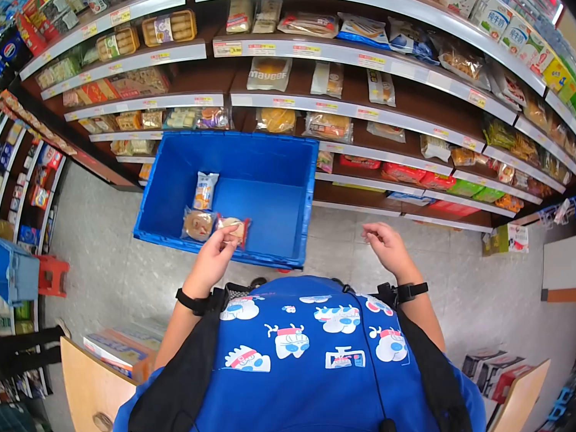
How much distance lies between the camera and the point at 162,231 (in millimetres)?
843

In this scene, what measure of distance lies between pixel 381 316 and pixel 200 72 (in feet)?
2.75

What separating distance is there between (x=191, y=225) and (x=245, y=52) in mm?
752

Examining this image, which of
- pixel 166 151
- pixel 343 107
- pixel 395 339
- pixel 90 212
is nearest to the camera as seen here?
pixel 395 339

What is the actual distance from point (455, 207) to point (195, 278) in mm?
1510

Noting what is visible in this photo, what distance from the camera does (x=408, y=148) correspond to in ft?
2.63

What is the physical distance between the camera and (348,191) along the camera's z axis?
1.38 metres

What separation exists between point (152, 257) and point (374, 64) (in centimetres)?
164.6

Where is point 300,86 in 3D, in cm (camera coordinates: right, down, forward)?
(4.1, -37.6, 61.0)

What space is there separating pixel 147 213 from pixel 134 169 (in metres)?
0.77

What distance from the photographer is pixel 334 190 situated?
1371 mm

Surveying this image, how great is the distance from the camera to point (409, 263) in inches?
16.80

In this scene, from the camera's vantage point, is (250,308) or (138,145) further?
(138,145)

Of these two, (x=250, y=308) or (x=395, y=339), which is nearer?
(x=395, y=339)

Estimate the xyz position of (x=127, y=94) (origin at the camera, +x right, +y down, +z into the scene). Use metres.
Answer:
(-0.551, -0.430, 0.602)

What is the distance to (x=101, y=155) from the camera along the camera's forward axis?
1036mm

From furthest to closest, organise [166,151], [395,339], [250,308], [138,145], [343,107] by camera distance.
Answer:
[138,145] → [166,151] → [343,107] → [250,308] → [395,339]

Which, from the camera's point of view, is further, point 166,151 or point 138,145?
point 138,145

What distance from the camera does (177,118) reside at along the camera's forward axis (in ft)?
2.64

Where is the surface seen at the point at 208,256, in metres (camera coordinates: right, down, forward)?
(-0.154, 0.080, 0.438)

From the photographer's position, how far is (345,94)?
1.942 ft

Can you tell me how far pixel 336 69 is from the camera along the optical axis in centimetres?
59.1

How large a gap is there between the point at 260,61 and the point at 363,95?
33.2 centimetres
